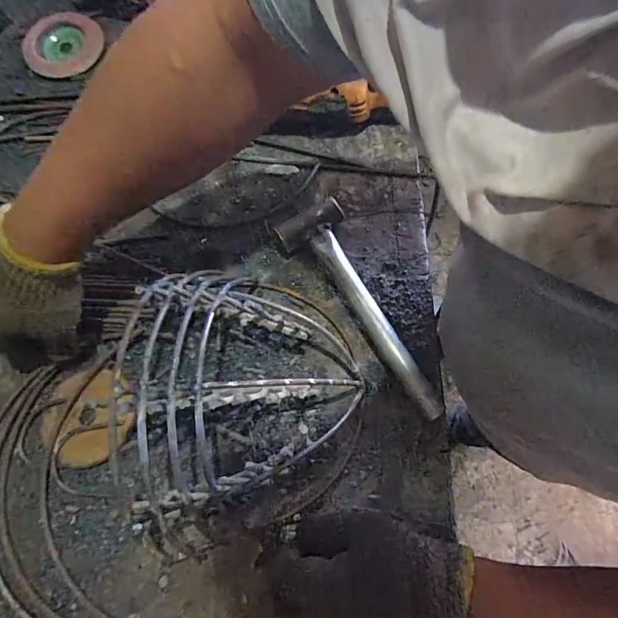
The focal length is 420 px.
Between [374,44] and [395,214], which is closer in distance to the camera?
[374,44]

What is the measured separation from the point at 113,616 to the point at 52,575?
0.07 m

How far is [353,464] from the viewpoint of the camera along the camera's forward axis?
0.38m

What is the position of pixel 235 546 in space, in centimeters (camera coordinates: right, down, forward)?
(-6.0, 20.4, 37.6)

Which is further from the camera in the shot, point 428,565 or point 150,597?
point 150,597

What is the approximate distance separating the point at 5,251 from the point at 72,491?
22.5 cm

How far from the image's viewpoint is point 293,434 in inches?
15.51

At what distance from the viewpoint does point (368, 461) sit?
1.245 ft

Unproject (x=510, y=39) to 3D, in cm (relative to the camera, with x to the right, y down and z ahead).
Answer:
(8.8, -11.7, 16.8)

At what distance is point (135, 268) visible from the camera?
447mm

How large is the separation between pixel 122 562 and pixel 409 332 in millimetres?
324

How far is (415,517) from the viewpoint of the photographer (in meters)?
0.35

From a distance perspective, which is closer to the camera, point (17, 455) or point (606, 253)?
point (606, 253)

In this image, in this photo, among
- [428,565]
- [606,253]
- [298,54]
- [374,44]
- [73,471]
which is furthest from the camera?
[73,471]

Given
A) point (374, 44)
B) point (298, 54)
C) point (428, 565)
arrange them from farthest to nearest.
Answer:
point (428, 565)
point (298, 54)
point (374, 44)

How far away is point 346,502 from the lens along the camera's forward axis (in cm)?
36.7

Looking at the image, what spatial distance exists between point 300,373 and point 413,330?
11.8cm

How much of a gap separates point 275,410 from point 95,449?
0.543 ft

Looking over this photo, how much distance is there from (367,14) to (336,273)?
257mm

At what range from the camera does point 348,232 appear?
0.44m

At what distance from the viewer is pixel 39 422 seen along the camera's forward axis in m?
0.43

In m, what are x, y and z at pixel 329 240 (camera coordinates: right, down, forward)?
(0.024, -0.069, 0.416)

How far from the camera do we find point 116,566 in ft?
1.28
